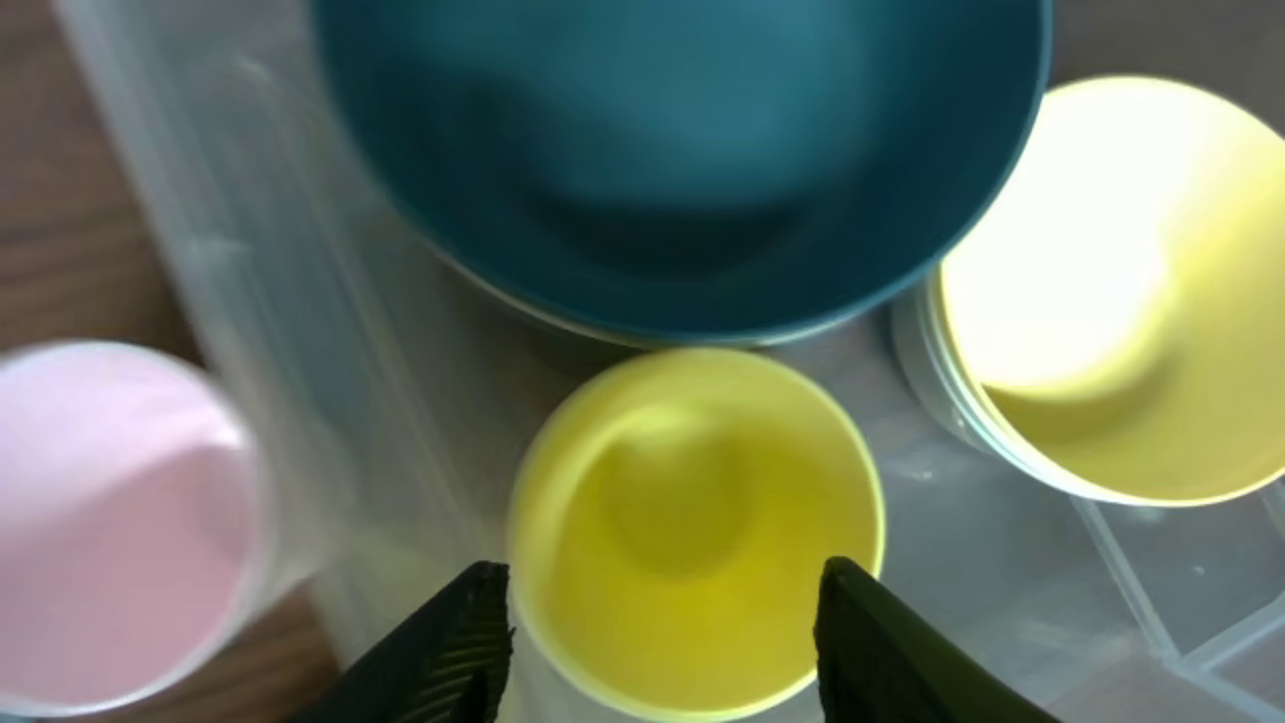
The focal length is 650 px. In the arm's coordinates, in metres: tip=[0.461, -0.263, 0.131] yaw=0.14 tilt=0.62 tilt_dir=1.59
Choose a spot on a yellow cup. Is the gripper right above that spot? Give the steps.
Yellow cup: pixel (691, 525)
Spot straight below the gripper: (613, 530)
Error right in the picture ≈ 0.023 m
Error up in the picture ≈ 0.002 m
Picture right, in the arm's axes = (cos(yaw), sin(yaw)) = (cos(0.14), sin(0.14)) = (0.990, 0.140)
Picture up, in the arm's axes = (-sin(yaw), cos(yaw)) = (-0.140, 0.990)
Move = error right × picture right + error up × picture up = 0.023 × (0.990, 0.140) + 0.002 × (-0.140, 0.990) = (0.022, 0.005) m
New position = tip + move = (0.461, -0.263) + (0.022, 0.005) = (0.483, -0.258) m
Distance to move = √(0.022² + 0.005²) = 0.023 m
Lined up (within 0.02 m)? 0.023 ≥ 0.02, so no
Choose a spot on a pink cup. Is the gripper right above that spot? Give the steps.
Pink cup: pixel (111, 525)
Spot straight below the gripper: (613, 530)
Error right in the picture ≈ -0.136 m
Error up in the picture ≈ 0.002 m
Picture right, in the arm's axes = (cos(yaw), sin(yaw)) = (cos(0.14), sin(0.14)) = (0.990, 0.140)
Picture up, in the arm's axes = (-sin(yaw), cos(yaw)) = (-0.140, 0.990)
Move = error right × picture right + error up × picture up = -0.136 × (0.990, 0.140) + 0.002 × (-0.140, 0.990) = (-0.135, -0.017) m
New position = tip + move = (0.461, -0.263) + (-0.135, -0.017) = (0.326, -0.280) m
Distance to move = √((-0.135)² + (-0.017)²) = 0.136 m
Lined up (within 0.02 m)? 0.136 ≥ 0.02, so no
